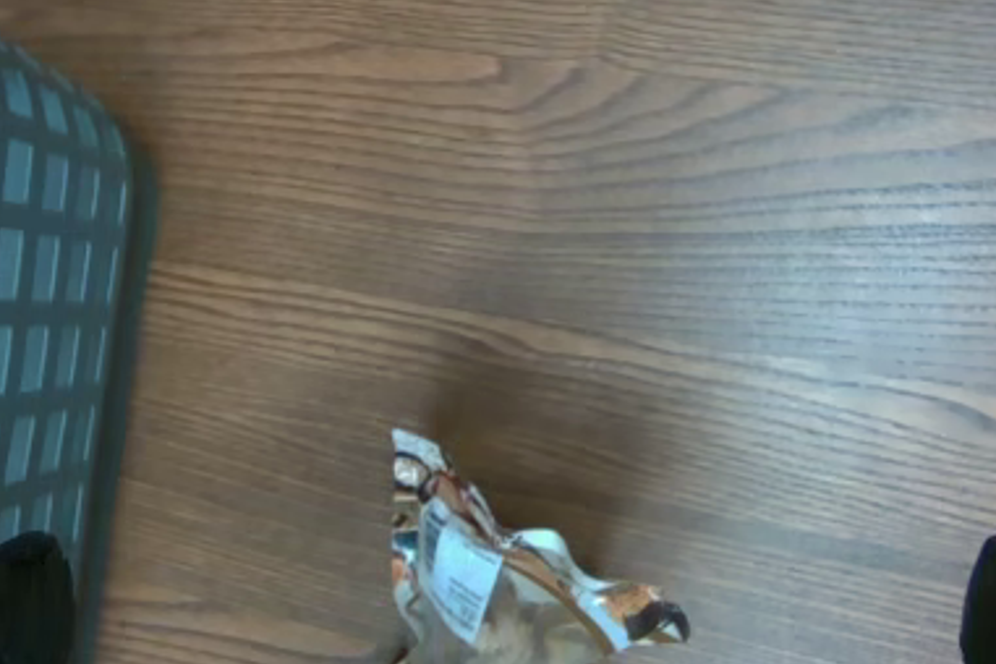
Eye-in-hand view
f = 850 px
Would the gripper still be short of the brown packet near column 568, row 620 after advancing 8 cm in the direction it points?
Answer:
Yes
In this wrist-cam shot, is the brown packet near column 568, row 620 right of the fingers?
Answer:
Yes
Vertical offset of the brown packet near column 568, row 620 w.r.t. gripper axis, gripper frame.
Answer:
16.4 cm down
